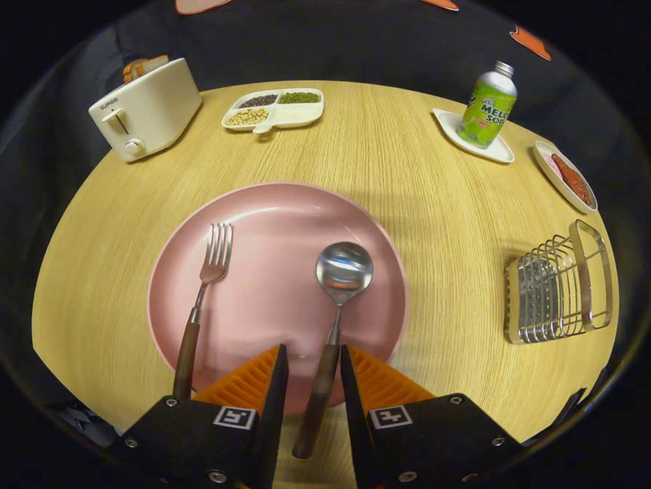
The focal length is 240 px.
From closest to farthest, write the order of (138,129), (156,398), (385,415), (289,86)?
(385,415), (156,398), (138,129), (289,86)

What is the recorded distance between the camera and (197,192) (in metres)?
0.25

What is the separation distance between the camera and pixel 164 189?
0.26 metres

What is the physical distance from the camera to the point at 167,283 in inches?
6.86

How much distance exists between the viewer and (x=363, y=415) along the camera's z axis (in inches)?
2.73

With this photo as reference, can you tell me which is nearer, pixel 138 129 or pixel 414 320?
pixel 414 320

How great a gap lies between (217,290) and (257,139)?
0.25 m

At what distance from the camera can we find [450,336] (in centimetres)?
17.2

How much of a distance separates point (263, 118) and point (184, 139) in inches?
5.73

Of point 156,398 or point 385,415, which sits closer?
point 385,415

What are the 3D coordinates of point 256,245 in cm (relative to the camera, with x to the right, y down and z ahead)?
(-6.3, 0.1, 21.1)

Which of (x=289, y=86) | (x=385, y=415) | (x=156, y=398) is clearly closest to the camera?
(x=385, y=415)

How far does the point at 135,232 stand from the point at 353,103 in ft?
1.39

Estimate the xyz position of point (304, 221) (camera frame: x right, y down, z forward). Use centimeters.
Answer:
(-2.0, -2.4, 22.1)

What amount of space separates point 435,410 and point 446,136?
0.41 meters

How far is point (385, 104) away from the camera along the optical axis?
36.7 cm

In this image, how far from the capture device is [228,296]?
188 mm

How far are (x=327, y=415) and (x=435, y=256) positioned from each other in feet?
0.61

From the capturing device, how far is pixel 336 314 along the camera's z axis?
16.5 cm

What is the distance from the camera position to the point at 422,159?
0.28 m

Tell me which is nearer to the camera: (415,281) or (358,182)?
(415,281)

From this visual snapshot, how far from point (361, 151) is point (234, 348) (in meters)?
0.29

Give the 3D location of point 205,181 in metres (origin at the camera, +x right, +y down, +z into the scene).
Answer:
(-0.150, -0.093, 0.263)
